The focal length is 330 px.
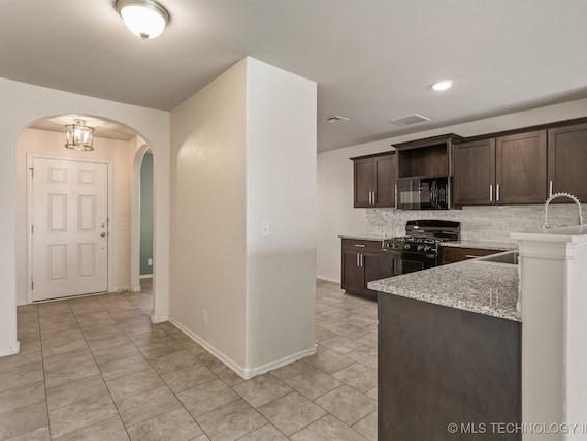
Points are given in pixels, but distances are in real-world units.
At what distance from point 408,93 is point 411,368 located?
2.81 meters

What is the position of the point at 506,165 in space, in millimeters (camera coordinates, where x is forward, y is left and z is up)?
(3704, -2464, 634)

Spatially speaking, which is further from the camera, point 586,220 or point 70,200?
point 70,200

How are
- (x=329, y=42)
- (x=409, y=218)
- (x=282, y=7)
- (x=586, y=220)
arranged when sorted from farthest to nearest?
1. (x=409, y=218)
2. (x=586, y=220)
3. (x=329, y=42)
4. (x=282, y=7)

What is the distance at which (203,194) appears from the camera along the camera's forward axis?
10.6ft

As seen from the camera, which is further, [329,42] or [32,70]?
[32,70]

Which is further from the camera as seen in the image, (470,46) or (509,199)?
(509,199)

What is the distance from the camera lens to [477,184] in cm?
397

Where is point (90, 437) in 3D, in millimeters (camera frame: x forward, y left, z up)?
(1946, 1172, -1252)

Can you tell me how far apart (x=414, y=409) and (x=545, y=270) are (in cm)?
83

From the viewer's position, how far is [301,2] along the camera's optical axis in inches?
74.5

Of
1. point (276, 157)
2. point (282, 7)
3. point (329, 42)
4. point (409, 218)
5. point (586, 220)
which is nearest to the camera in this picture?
point (282, 7)

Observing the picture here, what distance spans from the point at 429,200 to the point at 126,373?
13.1ft

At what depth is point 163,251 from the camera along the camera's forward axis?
3976 millimetres

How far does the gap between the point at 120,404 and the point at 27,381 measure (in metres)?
0.93

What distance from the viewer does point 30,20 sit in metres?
2.16

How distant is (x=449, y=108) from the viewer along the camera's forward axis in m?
3.77

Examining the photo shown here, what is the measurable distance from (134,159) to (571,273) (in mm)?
5604

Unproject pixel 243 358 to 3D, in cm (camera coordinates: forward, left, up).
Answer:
(263, 39, -110)

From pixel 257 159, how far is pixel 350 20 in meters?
1.17

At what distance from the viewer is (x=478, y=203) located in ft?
13.0

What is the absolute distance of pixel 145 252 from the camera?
660 centimetres

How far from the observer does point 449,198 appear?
166 inches
